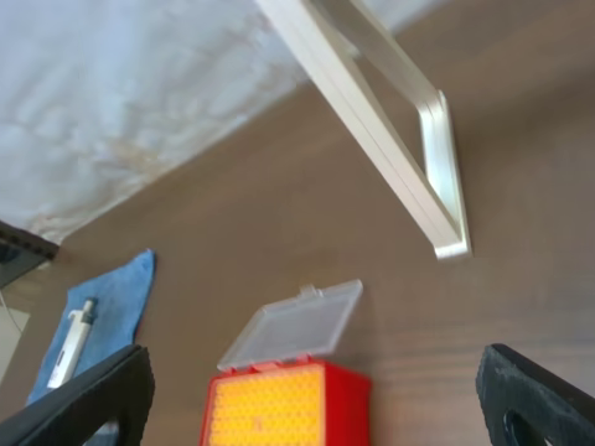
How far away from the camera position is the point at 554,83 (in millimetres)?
319

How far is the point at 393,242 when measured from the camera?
0.355 meters

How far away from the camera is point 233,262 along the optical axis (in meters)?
0.502

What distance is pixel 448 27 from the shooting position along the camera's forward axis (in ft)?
1.413

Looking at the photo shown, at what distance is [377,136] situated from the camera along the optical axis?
0.244 meters

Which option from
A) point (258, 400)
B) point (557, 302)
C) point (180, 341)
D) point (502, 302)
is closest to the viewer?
point (557, 302)

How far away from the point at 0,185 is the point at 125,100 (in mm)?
425

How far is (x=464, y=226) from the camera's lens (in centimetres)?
30.6

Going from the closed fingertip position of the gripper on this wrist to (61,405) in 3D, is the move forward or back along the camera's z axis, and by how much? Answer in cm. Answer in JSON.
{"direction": "back", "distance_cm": 2.5}

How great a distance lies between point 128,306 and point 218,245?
0.198m

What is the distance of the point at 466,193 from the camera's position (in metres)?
0.329

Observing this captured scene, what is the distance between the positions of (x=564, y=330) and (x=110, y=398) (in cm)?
25.8

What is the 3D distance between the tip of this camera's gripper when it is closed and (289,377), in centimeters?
21.0

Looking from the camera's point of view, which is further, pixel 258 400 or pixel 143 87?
pixel 143 87

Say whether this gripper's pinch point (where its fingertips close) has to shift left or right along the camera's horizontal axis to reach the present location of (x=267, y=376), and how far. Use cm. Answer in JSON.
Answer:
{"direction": "left", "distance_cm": 2.7}

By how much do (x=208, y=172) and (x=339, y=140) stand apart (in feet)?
0.857

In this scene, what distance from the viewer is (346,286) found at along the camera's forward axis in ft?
1.192

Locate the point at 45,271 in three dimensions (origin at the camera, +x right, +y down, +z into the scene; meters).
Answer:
(-0.744, 0.145, 1.222)

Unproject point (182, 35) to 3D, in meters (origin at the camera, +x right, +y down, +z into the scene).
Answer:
(-0.149, -0.245, 0.534)

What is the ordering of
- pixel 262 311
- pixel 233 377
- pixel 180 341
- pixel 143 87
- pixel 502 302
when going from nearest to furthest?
1. pixel 502 302
2. pixel 233 377
3. pixel 262 311
4. pixel 180 341
5. pixel 143 87

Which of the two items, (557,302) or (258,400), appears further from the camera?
(258,400)

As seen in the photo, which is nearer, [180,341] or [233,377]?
[233,377]

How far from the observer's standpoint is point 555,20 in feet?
1.128

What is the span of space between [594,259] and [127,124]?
0.662 meters

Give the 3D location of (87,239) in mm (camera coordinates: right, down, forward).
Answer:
(-451, 36, 889)

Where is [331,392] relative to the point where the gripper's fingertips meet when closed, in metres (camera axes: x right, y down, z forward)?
(0.019, 0.079, 0.174)

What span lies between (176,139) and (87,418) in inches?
26.15
